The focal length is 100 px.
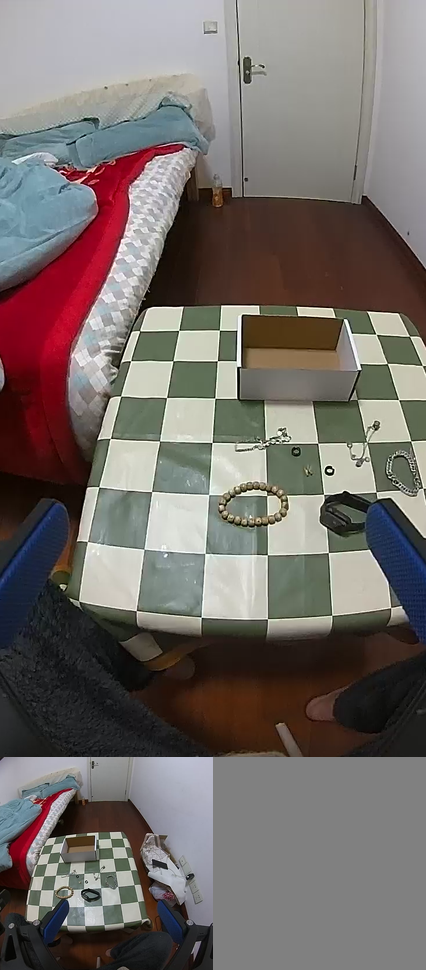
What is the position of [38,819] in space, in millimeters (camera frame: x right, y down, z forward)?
(-662, -428, 793)

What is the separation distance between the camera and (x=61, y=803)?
43.79 inches

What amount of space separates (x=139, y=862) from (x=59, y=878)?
2.908ft

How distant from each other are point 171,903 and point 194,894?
22.4cm

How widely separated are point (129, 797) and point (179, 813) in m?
1.820

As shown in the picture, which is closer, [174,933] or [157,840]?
[174,933]

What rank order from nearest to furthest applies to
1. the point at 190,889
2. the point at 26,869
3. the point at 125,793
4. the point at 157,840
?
the point at 26,869, the point at 190,889, the point at 157,840, the point at 125,793

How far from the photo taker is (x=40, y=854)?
0.588 metres

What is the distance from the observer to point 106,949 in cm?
61.0

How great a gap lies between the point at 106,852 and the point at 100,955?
0.771 m

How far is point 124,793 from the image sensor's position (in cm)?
207.3

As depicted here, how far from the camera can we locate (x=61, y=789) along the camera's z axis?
4.839 feet

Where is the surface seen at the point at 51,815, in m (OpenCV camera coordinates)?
(-0.572, -0.498, 0.891)

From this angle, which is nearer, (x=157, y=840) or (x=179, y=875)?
(x=179, y=875)

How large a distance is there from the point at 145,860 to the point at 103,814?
1.275 metres

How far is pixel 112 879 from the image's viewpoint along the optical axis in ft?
1.596

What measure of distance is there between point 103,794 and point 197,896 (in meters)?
2.550

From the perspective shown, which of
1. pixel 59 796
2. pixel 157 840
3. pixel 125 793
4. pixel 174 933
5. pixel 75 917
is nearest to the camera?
pixel 174 933

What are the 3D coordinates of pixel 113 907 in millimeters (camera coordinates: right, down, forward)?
(25, 182, 404)

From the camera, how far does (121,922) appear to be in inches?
14.40

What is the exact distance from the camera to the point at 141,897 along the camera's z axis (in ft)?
1.409

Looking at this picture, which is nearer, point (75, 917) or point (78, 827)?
point (75, 917)

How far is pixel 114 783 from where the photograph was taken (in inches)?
73.59
